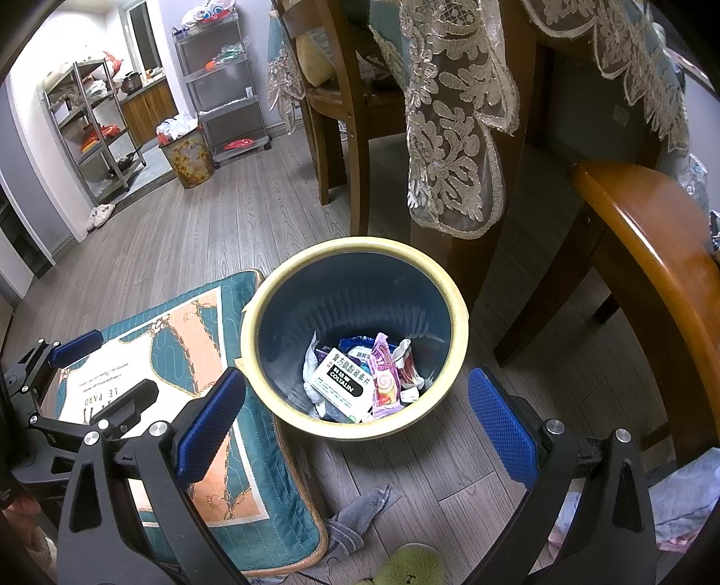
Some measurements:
I'd like the distance from the camera to the spot at pixel (373, 320).
[1] 70.4 cm
[2] 49.8 cm
[3] 35.3 cm
[4] 99.6 cm
[2]
Find the difference in distance from the camera, the spot at pixel (384, 232) versus the grey rag near (360, 513).
[1] 195.6 cm
[2] 95.4 cm
[3] 46.6 cm
[4] 401.0 cm
[3]
Given the pink candy wrapper near (387, 380) and the spot at pixel (506, 235), return the one closer to the camera.
[1] the pink candy wrapper near (387, 380)
[2] the spot at pixel (506, 235)
[1]
From the camera's point of view, is the white COLTALIN box near (344, 376) more than 21 cm away?
[1] No
[2] Yes
[2]
How far is the spot at pixel (380, 296) from where the picture was taken?
[1] 44.4 cm
[2] 72.8 cm
[1]
If you stretched a string from the pink candy wrapper near (387, 380) straight to the grey rag near (360, 513), how long would it be?
[1] 21.5 cm
[2] 43.9 cm
[3] 183.6 cm
[4] 89.8 cm
[1]
Depth comparison between the spot at pixel (567, 340) and the spot at pixel (436, 168): which is farther?
[1] the spot at pixel (436, 168)
[2] the spot at pixel (567, 340)
[2]
Tell me how far into the scene the spot at pixel (542, 264) sits, measured from the camera.
[1] 93.6 cm
[2] 65.0 cm
[2]
